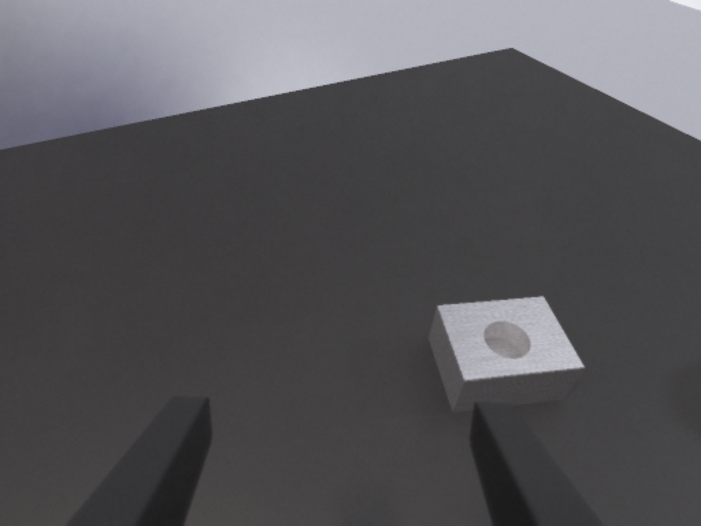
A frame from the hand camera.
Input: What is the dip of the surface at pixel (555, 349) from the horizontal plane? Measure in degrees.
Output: 0°.
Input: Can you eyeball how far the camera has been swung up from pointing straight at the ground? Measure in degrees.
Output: 46°.
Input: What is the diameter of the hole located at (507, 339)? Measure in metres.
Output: 0.026 metres.
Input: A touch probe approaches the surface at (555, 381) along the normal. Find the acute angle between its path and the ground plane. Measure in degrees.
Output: 0°.
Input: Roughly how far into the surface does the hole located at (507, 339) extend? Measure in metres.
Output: 0.015 metres.
